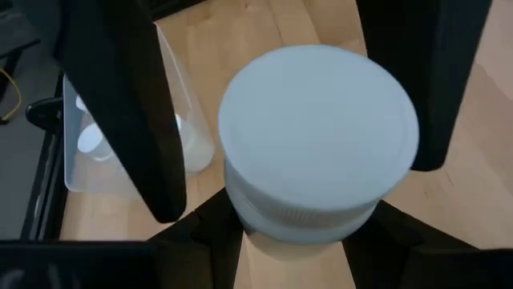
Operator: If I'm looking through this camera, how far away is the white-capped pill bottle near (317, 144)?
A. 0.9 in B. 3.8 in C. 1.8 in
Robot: C
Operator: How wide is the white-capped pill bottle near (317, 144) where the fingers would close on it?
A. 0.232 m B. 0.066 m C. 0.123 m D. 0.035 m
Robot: D
